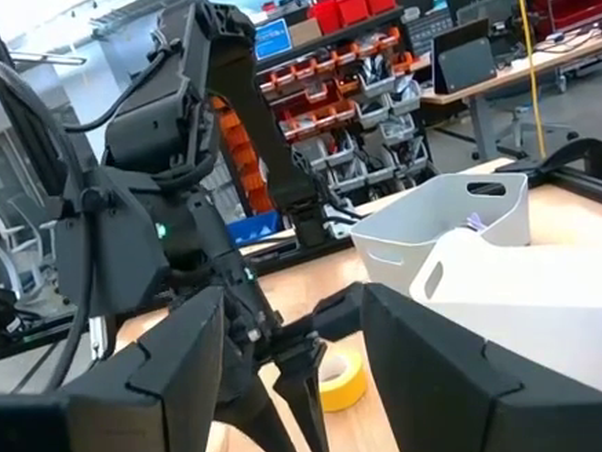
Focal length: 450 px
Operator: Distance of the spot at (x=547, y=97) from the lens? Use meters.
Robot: Around 4.57 meters
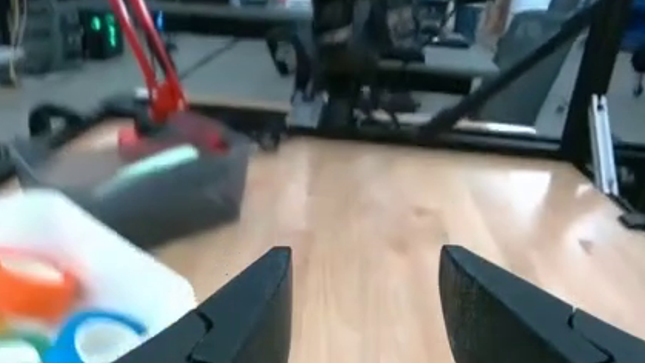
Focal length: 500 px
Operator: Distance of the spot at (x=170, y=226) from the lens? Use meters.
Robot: Around 0.46 meters
